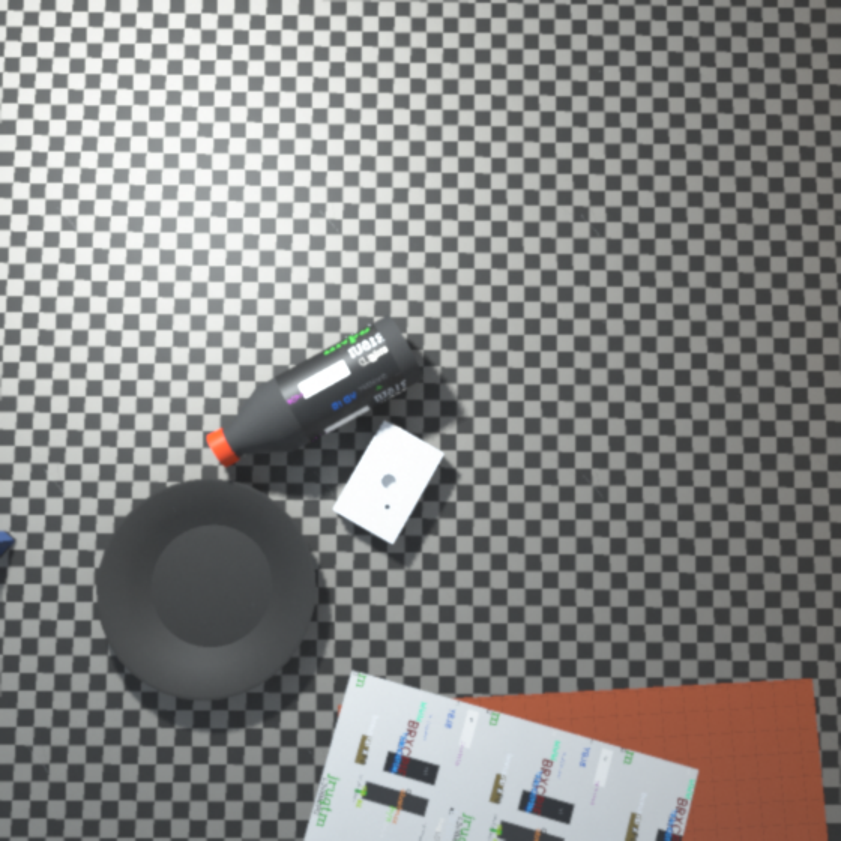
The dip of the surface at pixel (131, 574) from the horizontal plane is 28°.
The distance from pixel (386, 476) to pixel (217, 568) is 6 in.
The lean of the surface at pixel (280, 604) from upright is 65°.
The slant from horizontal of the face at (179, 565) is 0°.
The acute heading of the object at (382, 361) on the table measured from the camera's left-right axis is 29°.
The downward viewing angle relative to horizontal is 84°.
